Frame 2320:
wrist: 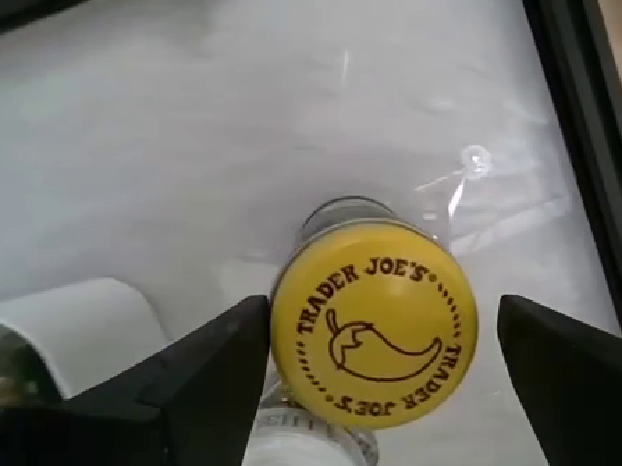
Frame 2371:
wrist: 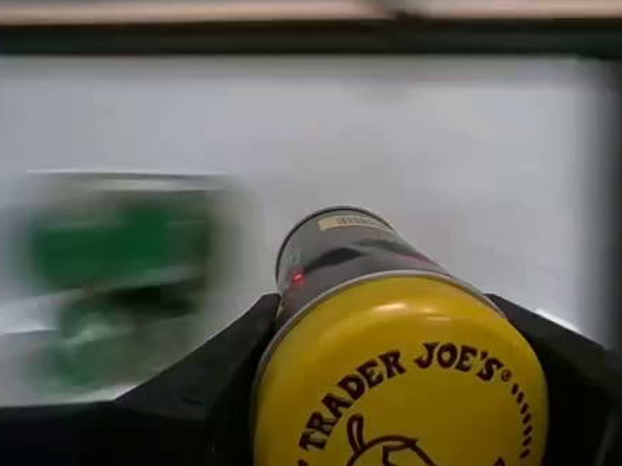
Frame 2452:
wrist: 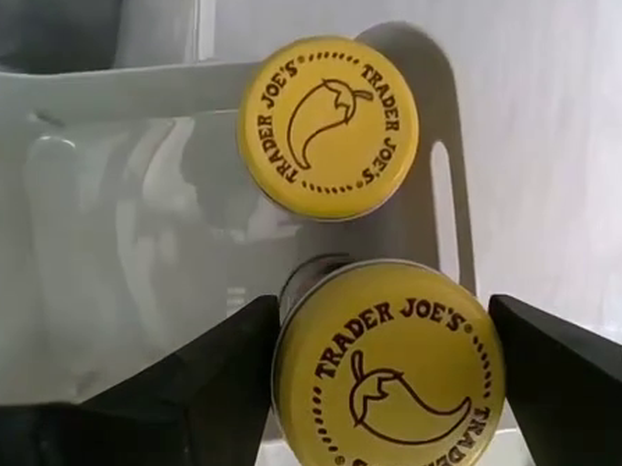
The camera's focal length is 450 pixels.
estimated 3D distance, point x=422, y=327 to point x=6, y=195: 8.1 in
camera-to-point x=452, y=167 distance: 6.2 in
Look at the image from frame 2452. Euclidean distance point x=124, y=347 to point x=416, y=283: 7.3 in
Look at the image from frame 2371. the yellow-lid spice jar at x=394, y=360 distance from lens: 2.6 in
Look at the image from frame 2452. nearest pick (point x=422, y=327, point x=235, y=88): Point x=422, y=327
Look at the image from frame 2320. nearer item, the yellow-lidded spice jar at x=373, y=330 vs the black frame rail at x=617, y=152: The yellow-lidded spice jar
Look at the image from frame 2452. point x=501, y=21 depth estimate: 9.2 in
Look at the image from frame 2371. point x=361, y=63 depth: 12.3 in
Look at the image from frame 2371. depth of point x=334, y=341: 2.6 in
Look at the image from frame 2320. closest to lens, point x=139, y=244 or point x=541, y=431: Point x=541, y=431
